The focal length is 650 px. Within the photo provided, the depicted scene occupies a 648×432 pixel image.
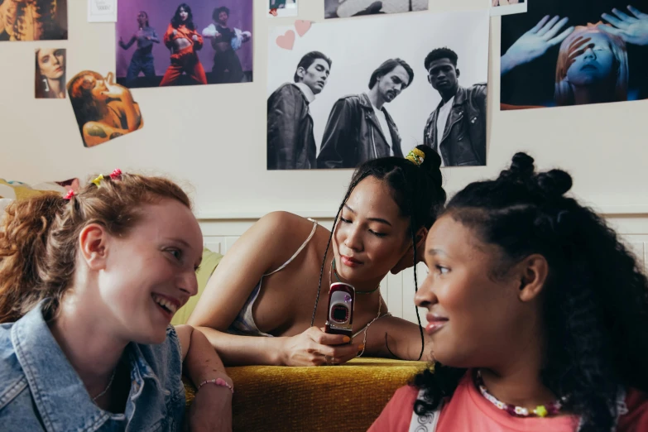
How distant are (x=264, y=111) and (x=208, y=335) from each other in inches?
40.7

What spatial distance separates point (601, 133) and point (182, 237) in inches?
55.4

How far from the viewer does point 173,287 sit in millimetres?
861

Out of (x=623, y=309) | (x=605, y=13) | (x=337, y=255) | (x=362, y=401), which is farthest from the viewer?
(x=605, y=13)

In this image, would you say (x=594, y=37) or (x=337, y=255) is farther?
(x=594, y=37)

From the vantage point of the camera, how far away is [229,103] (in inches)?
84.4

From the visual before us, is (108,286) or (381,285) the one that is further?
(381,285)

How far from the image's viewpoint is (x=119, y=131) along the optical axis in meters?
2.23

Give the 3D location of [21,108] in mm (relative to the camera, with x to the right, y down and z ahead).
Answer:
(-1070, -380, 2291)

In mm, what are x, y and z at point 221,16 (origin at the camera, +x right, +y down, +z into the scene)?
(-339, -657, 2137)

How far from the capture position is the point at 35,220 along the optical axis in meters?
0.94

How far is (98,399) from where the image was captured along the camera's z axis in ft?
2.87

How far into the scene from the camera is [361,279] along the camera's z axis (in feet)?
4.40

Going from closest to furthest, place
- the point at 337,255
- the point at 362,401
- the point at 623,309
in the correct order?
the point at 623,309 → the point at 362,401 → the point at 337,255

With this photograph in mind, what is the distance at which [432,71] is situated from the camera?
1.99m

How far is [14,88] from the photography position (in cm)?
230

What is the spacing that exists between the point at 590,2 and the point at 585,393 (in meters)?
1.44

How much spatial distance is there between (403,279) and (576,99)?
729 mm

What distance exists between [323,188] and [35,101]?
42.8 inches

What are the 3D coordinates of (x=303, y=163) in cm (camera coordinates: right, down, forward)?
(-7, -17, 208)

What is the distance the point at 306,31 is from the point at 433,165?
0.84 metres

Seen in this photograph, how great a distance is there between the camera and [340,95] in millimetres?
2059

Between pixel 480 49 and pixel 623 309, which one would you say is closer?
pixel 623 309
